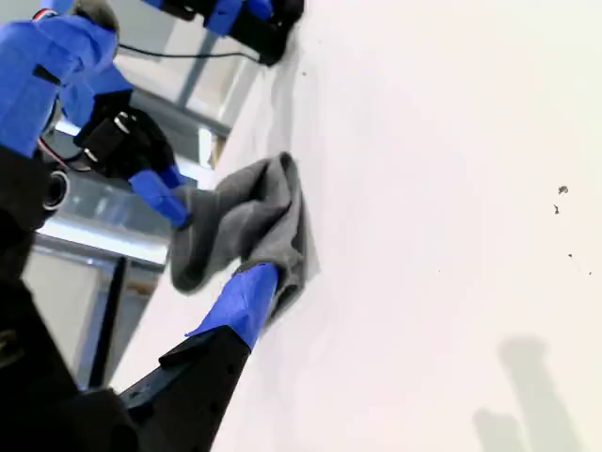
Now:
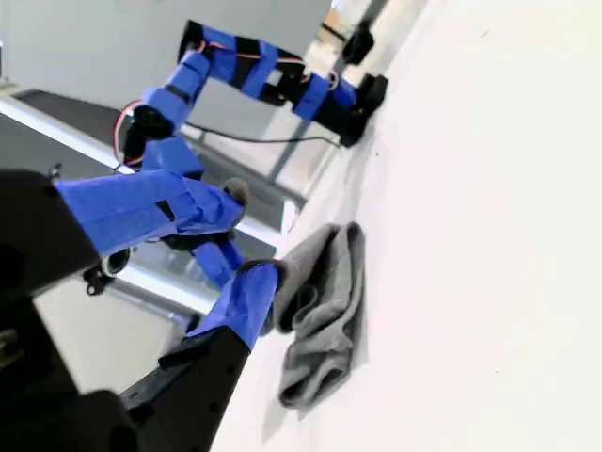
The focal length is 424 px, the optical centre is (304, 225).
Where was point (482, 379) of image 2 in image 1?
[426, 276]
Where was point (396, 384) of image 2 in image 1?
[350, 291]
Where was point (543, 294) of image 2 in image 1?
[474, 198]
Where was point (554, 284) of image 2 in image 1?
[484, 189]
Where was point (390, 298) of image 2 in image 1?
[336, 217]
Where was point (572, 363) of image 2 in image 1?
[502, 253]
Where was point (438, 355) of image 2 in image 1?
[386, 261]
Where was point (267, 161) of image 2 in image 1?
[174, 83]
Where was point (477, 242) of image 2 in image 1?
[413, 157]
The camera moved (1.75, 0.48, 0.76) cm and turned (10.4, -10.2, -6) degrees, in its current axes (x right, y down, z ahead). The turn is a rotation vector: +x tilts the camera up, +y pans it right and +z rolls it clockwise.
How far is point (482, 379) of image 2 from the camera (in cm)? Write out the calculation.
In image 1: (426, 276)
Lens distortion: small
Corrected for the turn = (426, 276) rotated by (-10.4, 10.2, 6) degrees = (510, 382)
Disparity in x = 510 - 482 = 28 px
Pixels from centre = 510 - 304 = 206 px
Depth = (focal length * move right - pixels from centre * move ahead) / disparity = (424 * 1.75 - 206 * 0.76) / 28 = (742 - 156.56) / 28 = 585.44 / 28 = 20.9 cm
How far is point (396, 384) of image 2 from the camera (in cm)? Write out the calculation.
In image 1: (350, 291)
Lens distortion: small
Corrected for the turn = (350, 291) rotated by (-10.4, 10.2, 6) degrees = (421, 386)
Disparity in x = 421 - 396 = 25 px
Pixels from centre = 421 - 304 = 117 px
Depth = (focal length * move right - pixels from centre * move ahead) / disparity = (424 * 1.75 - 117 * 0.76) / 25 = (742 - 88.92) / 25 = 653.08 / 25 = 26.1 cm
